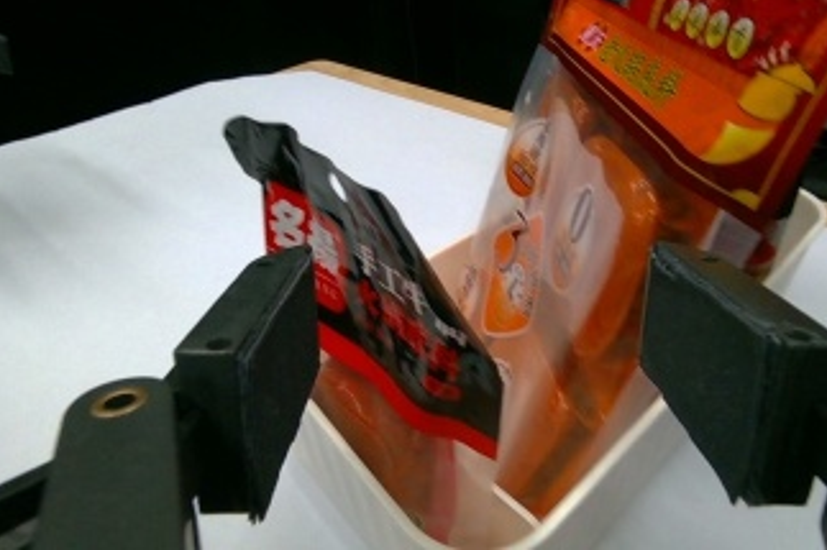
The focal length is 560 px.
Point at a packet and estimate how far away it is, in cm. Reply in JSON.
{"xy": [405, 395], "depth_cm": 15.4}
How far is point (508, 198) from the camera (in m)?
0.25
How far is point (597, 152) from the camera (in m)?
0.18
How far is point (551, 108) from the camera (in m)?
0.23
